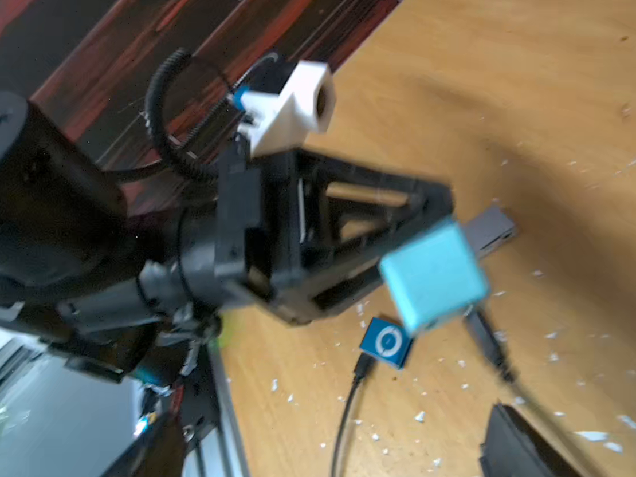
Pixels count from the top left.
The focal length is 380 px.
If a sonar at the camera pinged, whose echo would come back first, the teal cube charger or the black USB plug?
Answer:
the teal cube charger
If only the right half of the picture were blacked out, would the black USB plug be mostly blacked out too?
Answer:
yes
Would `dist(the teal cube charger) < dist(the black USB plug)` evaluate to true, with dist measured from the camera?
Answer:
yes
